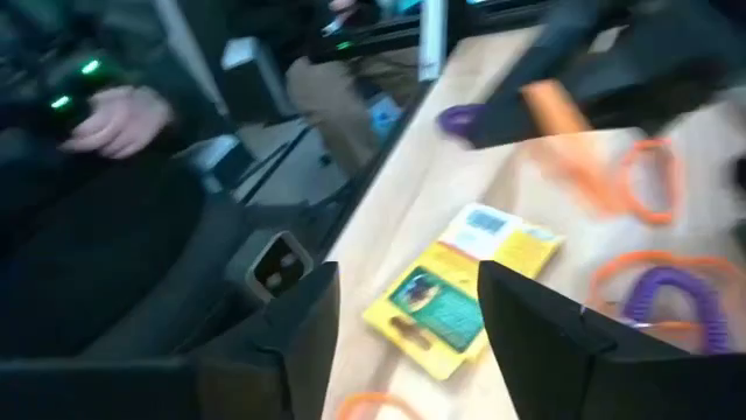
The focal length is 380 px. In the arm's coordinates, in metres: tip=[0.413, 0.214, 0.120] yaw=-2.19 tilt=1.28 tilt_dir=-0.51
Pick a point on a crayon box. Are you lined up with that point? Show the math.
Crayon box: at (459, 289)
Where the gripper would land if lowered vertically: below the image
Offset right in the image: about 0.000 m
Offset up in the image: about 0.078 m
Image right, in the arm's axes = (cos(yaw), sin(yaw)) = (cos(-2.19), sin(-2.19)) = (-0.580, -0.814)
Image up, in the arm's axes = (-sin(yaw), cos(yaw)) = (0.814, -0.580)
Move = offset right * image right + offset up * image up = 0.000 * (-0.580, -0.814) + 0.078 * (0.814, -0.580) = (0.063, -0.045) m
New position = tip + move = (0.413, 0.214) + (0.063, -0.045) = (0.476, 0.169) m
Distance to move = sqrt(0.063^2 + (-0.045)^2) = 0.077 m
Lined up (within 0.02 m)? 0.077 >= 0.02, so no
